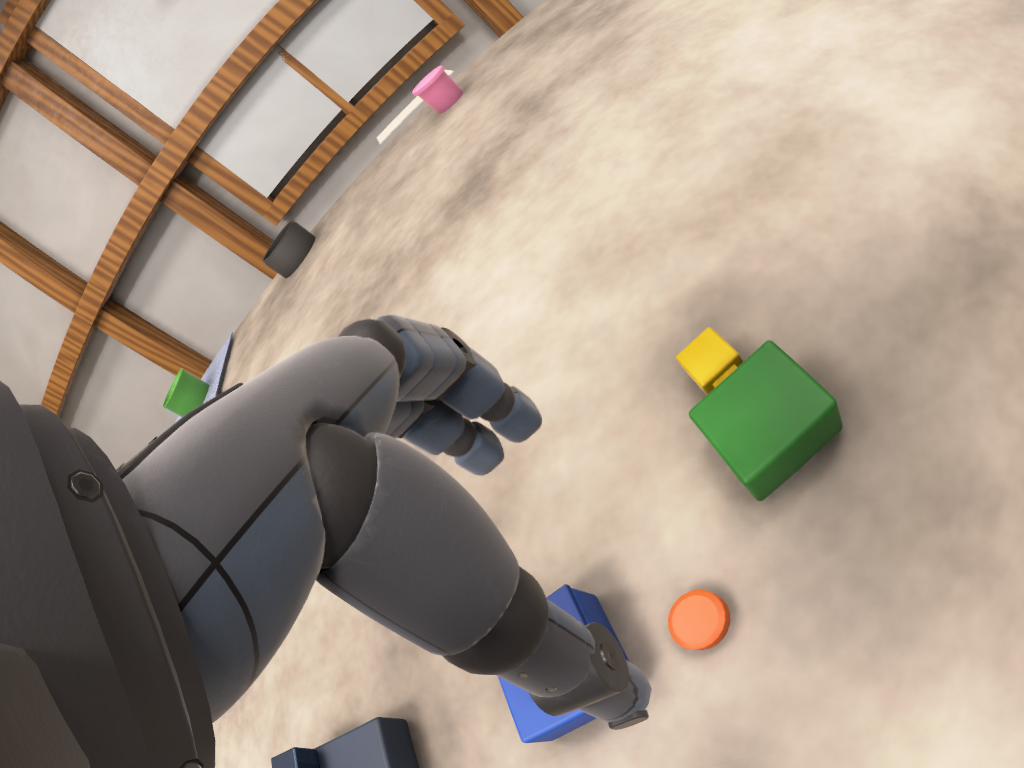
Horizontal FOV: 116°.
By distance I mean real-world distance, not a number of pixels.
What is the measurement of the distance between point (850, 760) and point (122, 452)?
9.753 feet

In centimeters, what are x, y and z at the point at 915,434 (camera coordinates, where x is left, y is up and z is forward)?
(-17.9, -2.2, 17.5)

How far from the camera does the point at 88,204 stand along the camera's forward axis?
4.733ft

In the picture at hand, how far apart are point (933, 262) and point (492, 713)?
1.130ft

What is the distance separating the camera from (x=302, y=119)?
1.546m

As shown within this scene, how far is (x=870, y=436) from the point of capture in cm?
19.0

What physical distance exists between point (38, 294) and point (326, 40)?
65.27 inches

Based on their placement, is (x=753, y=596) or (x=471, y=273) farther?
(x=471, y=273)

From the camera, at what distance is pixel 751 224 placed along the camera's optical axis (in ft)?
0.964

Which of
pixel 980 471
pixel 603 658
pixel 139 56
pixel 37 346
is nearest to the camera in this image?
pixel 603 658

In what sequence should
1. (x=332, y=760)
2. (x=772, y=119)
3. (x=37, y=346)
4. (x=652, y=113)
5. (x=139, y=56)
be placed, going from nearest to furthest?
(x=332, y=760) → (x=772, y=119) → (x=652, y=113) → (x=139, y=56) → (x=37, y=346)

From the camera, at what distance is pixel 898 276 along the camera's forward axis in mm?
210

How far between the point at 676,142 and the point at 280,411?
0.421m

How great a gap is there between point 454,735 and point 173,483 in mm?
283

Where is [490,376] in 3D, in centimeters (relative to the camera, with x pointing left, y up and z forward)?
(0.7, 0.2, 16.1)

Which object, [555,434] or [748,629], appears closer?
[748,629]

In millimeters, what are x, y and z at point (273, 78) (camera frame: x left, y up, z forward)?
(836, 1070, 1419)

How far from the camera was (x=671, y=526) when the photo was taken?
239mm

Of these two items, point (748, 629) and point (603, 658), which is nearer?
point (603, 658)

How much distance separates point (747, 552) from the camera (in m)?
0.206

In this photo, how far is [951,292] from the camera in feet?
0.605

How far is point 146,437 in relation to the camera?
83.87 inches

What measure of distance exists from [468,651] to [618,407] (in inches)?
9.16
